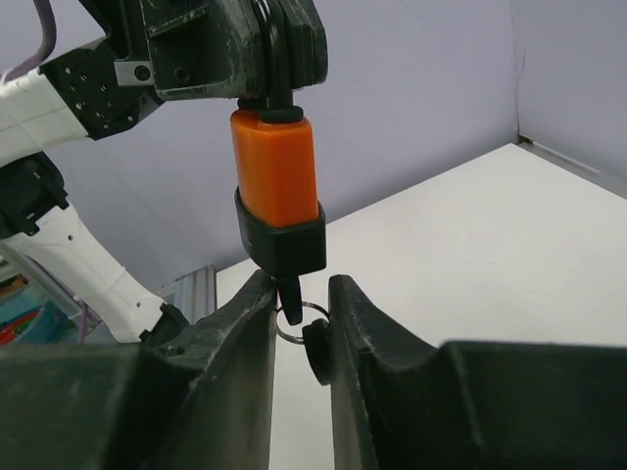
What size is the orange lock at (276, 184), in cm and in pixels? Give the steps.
Actual span ≈ 2.8 cm
Endpoints: (271, 123), (281, 227)
Span in the image = sqrt((281 - 271)^2 + (227 - 123)^2) = 104 px
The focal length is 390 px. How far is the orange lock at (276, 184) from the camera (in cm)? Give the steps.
Depth = focal length * actual span / span in the image = 390 * 2.8 / 104 = 10.5 cm
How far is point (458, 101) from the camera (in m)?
0.776
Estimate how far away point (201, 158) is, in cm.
72.7
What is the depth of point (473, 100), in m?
0.782
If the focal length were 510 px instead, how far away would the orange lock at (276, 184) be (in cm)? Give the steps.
Depth = focal length * actual span / span in the image = 510 * 2.8 / 104 = 13.7 cm
